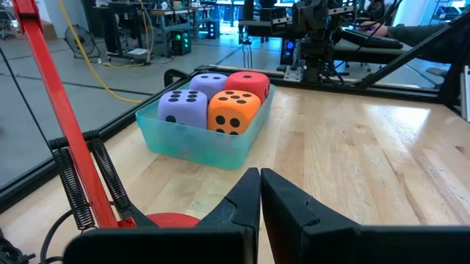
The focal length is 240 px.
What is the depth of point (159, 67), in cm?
388.5
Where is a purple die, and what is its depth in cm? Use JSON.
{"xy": [208, 83], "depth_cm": 46.9}
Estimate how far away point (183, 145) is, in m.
0.365
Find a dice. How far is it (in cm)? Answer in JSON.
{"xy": [233, 105], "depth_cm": 37.3}
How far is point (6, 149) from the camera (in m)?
1.768
